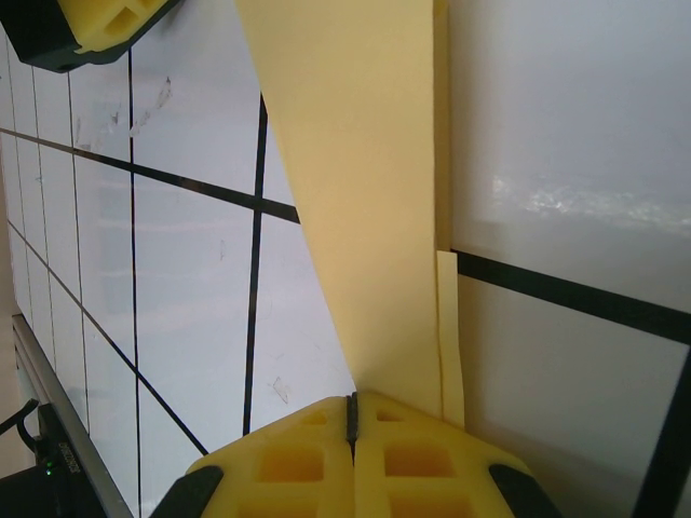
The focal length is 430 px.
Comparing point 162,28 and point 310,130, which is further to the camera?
point 162,28

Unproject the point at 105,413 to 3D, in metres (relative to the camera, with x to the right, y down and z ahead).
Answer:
(-0.152, 0.095, 0.267)

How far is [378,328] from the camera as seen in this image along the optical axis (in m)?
0.09

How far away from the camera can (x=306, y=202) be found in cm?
9.6

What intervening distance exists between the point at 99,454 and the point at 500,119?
33.0 centimetres

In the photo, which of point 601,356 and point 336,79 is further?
point 336,79

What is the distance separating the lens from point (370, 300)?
86 millimetres

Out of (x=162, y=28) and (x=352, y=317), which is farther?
(x=162, y=28)

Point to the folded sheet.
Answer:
(362,162)

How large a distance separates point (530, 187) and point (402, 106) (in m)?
0.03

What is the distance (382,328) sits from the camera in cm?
8.4

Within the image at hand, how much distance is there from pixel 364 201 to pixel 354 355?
0.03 meters

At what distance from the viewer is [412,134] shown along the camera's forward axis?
0.238 ft

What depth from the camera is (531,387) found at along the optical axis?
0.07 m

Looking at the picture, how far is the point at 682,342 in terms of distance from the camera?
0.05 metres

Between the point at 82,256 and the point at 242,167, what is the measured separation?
0.644 feet

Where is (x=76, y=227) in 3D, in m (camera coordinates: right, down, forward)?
(-0.170, -0.023, 0.267)

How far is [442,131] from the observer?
0.07m
